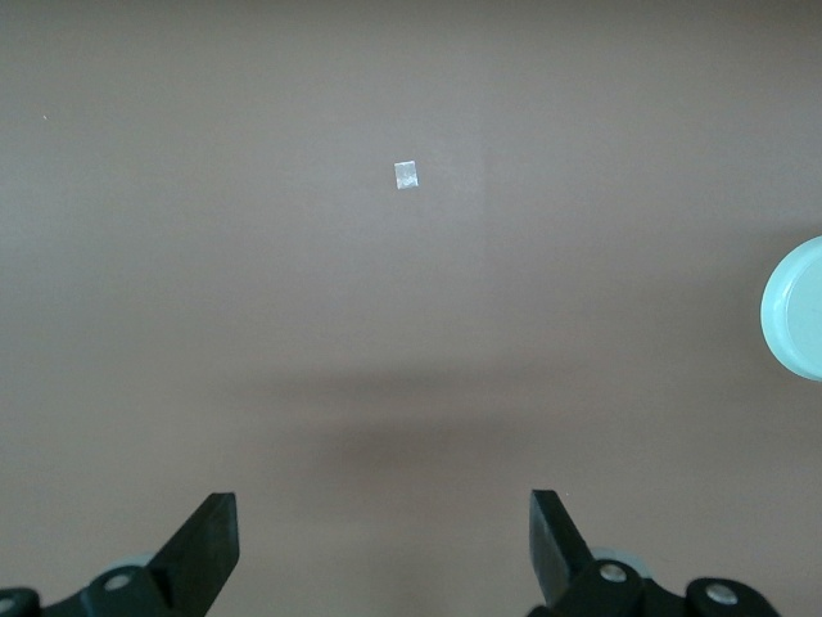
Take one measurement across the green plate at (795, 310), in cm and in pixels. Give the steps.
Actual span: about 14.4 cm
Edge pixels: (791, 251), (791, 370)
Apparent span = 370 - 251 = 119 px
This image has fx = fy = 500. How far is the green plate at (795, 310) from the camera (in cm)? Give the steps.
Depth = focal length * actual span / apparent span = 500 * 14.4 / 119 = 60.5 cm
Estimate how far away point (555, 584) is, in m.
0.125
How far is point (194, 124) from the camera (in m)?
0.574
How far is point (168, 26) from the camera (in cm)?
56.1
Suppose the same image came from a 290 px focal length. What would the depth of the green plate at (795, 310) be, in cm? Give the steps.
Depth = focal length * actual span / apparent span = 290 * 14.4 / 119 = 35.1 cm
